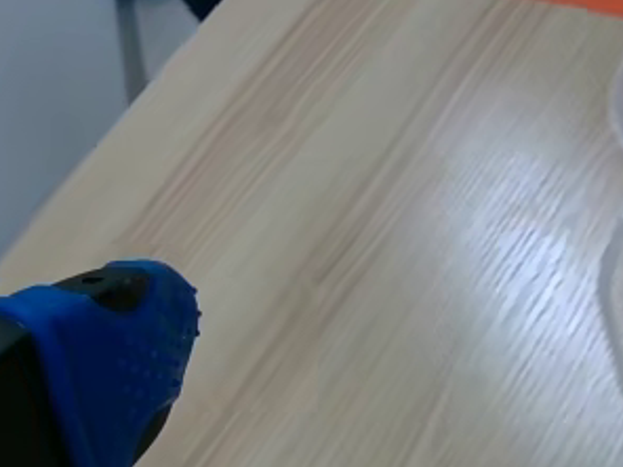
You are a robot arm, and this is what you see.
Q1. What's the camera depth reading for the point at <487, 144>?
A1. 407 mm.

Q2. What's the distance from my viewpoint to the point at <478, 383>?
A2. 340 mm.

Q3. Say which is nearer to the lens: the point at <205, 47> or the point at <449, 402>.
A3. The point at <449, 402>.

